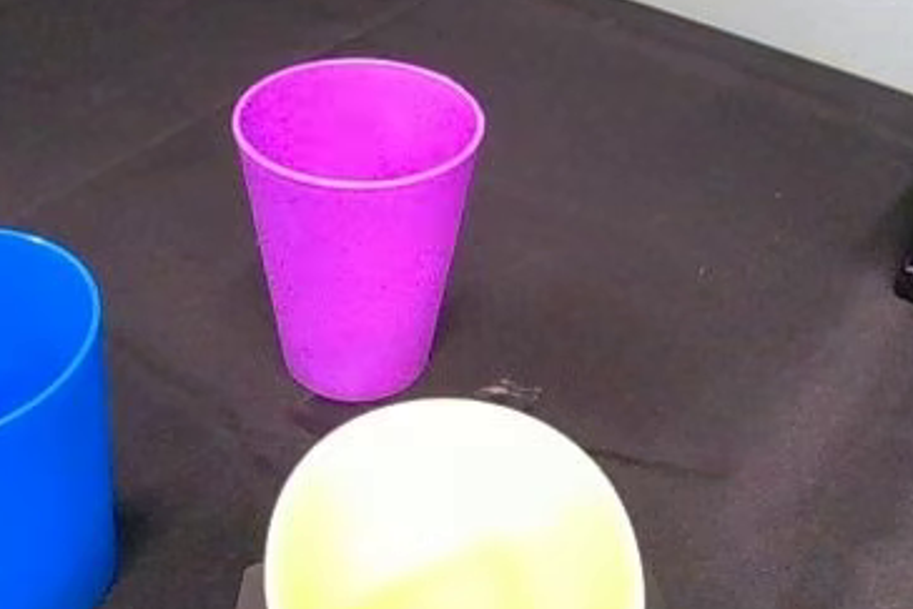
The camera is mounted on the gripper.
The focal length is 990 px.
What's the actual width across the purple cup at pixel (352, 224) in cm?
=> Somewhere near 5.4 cm.
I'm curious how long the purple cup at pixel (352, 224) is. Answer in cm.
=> I'd say 9.4 cm.
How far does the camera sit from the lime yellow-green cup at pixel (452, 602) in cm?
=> Close to 19.0 cm.
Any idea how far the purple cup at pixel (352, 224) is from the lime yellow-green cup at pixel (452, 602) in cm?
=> I get 9.2 cm.
